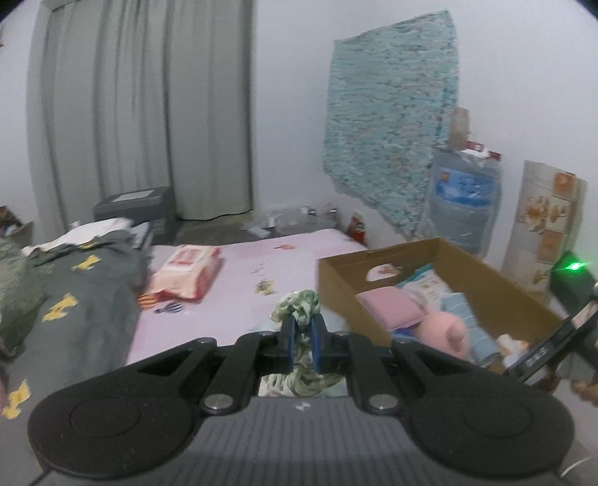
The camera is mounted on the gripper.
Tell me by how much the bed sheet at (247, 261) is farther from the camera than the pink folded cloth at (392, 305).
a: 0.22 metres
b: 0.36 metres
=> a
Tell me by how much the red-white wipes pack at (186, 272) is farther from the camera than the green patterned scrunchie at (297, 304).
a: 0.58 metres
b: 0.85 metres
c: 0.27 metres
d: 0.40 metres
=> d
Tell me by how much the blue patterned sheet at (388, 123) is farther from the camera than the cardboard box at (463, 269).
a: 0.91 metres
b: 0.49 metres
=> a
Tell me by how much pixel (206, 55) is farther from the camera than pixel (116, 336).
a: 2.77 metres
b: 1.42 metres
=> b
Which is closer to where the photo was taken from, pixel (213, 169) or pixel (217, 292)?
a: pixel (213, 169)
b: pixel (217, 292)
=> b
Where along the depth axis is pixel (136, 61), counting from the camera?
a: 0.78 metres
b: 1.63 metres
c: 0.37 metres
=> b
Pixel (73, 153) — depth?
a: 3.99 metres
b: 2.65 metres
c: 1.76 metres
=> c
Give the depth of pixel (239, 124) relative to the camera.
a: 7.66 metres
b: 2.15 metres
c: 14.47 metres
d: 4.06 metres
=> b
